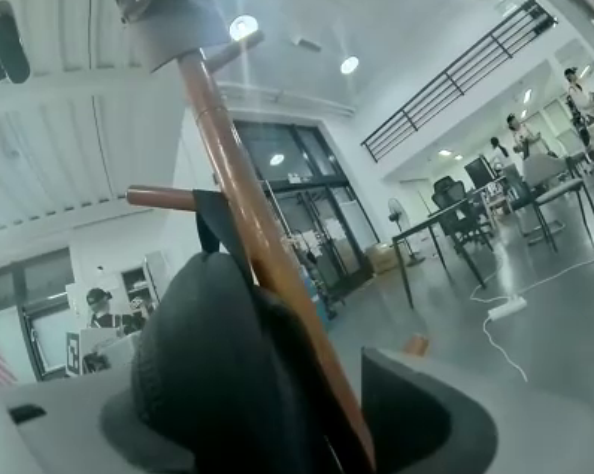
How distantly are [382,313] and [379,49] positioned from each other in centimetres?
591.2

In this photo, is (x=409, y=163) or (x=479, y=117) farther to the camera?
(x=409, y=163)

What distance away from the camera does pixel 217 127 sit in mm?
173

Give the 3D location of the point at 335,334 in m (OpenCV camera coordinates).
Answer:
(0.419, 1.069, 2.327)

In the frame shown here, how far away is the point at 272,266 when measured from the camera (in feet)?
0.499

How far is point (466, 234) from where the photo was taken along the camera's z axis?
2.938 metres

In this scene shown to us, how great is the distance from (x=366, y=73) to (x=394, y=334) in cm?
625.8

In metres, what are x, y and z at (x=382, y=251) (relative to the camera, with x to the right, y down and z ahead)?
(1.802, 0.294, 4.561)

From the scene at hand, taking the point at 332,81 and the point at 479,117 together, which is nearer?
the point at 479,117

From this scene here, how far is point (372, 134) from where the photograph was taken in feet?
19.014

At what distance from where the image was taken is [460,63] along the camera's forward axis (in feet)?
12.381

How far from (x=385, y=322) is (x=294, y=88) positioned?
207.56 inches

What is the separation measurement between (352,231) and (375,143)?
2.790 meters

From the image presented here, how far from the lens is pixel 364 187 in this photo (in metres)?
5.485

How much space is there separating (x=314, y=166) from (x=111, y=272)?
15.253ft

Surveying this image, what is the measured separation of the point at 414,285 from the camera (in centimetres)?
271.0

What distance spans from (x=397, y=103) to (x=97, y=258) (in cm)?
692.0

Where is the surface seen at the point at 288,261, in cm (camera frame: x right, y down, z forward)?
(-0.6, 1.7, 15.7)

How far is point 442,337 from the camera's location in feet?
4.031

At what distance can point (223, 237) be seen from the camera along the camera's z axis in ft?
0.474

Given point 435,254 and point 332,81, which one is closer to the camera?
point 435,254

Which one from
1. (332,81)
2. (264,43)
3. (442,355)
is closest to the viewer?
(442,355)

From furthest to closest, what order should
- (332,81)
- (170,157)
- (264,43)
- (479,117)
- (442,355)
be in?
(332,81)
(479,117)
(264,43)
(170,157)
(442,355)
